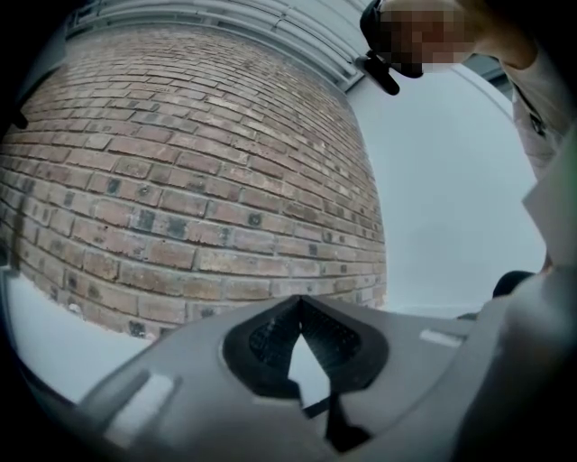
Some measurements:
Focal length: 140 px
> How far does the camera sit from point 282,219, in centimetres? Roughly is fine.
39
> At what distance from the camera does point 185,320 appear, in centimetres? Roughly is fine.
21
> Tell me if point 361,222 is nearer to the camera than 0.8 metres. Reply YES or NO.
YES
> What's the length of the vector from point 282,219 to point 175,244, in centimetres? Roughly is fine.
27
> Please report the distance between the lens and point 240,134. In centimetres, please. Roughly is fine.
36
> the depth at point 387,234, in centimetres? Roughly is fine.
74
